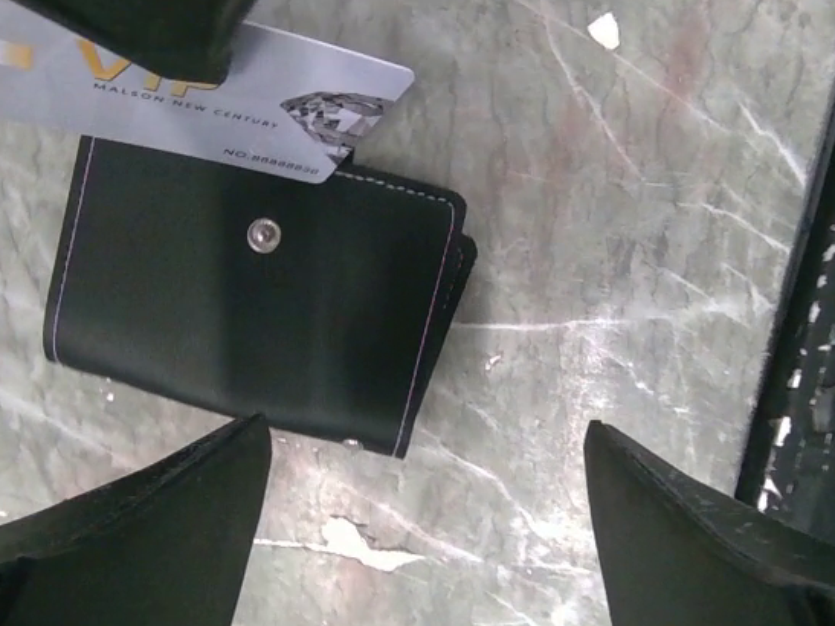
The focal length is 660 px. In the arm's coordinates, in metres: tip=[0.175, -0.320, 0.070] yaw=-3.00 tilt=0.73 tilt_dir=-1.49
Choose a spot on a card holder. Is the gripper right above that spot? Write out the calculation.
Card holder: at (258, 290)
Going straight down, the gripper lands at: (424, 391)
Gap right in the image ~ -0.046 m
Gap up in the image ~ 0.029 m
Image right, in the arm's axes = (cos(yaw), sin(yaw)) = (cos(-3.00), sin(-3.00)) = (-0.990, -0.141)
Image up, in the arm's axes = (-sin(yaw), cos(yaw)) = (0.141, -0.990)
Move = gap right * image right + gap up * image up = -0.046 * (-0.990, -0.141) + 0.029 * (0.141, -0.990) = (0.050, -0.022) m
New position = tip + move = (0.175, -0.320) + (0.050, -0.022) = (0.225, -0.342) m
Length of the move = sqrt(0.050**2 + (-0.022)**2) = 0.055 m
Lined up (within 0.02 m)? 0.055 >= 0.02, so no
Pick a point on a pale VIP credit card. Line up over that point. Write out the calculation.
Pale VIP credit card: at (277, 122)
Going straight down, the gripper lands at: (424, 391)
Gap right in the image ~ -0.035 m
Gap up in the image ~ 0.070 m
Image right, in the arm's axes = (cos(yaw), sin(yaw)) = (cos(-3.00), sin(-3.00)) = (-0.990, -0.141)
Image up, in the arm's axes = (-sin(yaw), cos(yaw)) = (0.141, -0.990)
Move = gap right * image right + gap up * image up = -0.035 * (-0.990, -0.141) + 0.070 * (0.141, -0.990) = (0.045, -0.064) m
New position = tip + move = (0.175, -0.320) + (0.045, -0.064) = (0.220, -0.384) m
Length of the move = sqrt(0.045**2 + (-0.064)**2) = 0.078 m
Lined up to begin with (within 0.02 m)? 0.078 >= 0.02, so no
